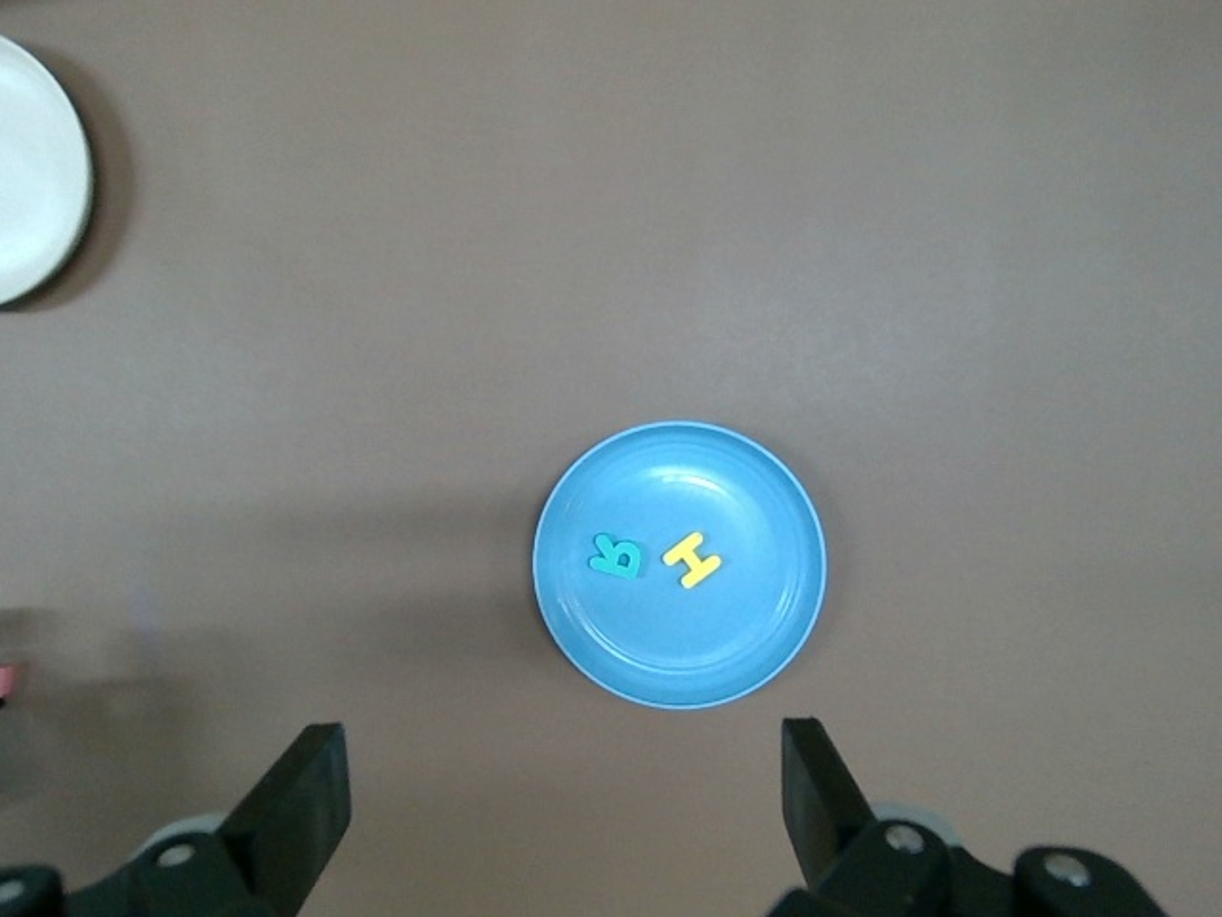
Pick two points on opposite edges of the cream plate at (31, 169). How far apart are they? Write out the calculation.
Real span: about 14.8 cm
Edges: (47, 67), (47, 283)
Apparent span = 283 - 67 = 216 px
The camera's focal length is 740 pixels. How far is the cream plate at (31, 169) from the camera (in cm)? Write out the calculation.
Distance from the camera = focal length * real span / apparent span = 740 * 14.8 / 216 = 50.7 cm
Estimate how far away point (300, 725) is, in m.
0.554
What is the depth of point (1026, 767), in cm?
51.2
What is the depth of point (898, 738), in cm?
51.7
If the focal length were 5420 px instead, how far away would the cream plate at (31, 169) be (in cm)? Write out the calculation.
Distance from the camera = focal length * real span / apparent span = 5420 * 14.8 / 216 = 371.4 cm
